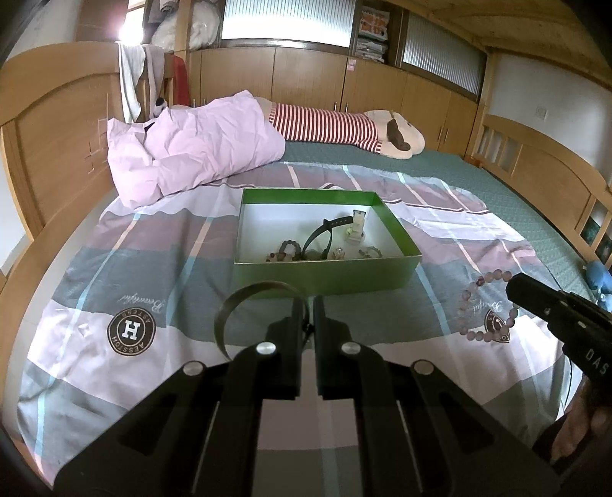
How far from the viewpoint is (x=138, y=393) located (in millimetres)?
182

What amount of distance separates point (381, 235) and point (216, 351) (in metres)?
0.360

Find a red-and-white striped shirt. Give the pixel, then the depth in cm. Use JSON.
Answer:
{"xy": [329, 126], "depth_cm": 98.0}

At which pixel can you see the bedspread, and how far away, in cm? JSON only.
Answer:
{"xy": [126, 268], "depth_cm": 32.8}

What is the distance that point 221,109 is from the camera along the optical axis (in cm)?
63.8

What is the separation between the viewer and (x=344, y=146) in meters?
1.014

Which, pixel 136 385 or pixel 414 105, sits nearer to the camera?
pixel 136 385

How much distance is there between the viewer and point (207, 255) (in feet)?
1.260

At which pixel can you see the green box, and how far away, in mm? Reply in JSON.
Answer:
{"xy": [325, 273], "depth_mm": 316}

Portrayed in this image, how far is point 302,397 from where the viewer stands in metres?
0.225

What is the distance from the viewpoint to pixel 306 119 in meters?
0.960

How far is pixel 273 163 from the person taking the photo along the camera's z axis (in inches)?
29.14

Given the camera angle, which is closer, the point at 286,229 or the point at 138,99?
the point at 286,229

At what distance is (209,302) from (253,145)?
1.626 feet

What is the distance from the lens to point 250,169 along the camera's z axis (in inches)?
26.38

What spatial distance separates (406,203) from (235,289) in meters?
0.520

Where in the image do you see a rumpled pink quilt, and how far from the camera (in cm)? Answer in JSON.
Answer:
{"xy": [191, 153], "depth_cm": 53.4}

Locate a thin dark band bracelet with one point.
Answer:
(245, 302)

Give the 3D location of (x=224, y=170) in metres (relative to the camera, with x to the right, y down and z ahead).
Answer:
(-0.219, -0.196, 0.588)

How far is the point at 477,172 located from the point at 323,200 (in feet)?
4.245

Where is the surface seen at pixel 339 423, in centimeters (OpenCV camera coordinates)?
(3.7, 20.0, 20.1)

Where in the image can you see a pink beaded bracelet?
(469, 306)

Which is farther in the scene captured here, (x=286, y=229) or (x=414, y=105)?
(x=414, y=105)
